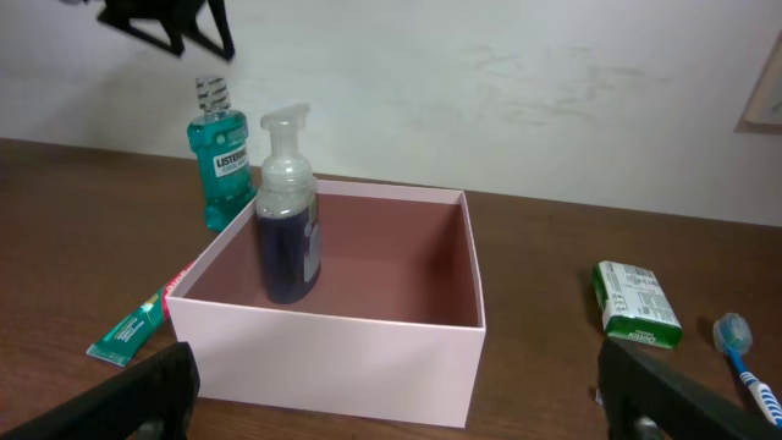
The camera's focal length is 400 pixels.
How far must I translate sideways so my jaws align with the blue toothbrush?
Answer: Right by 29.3 cm
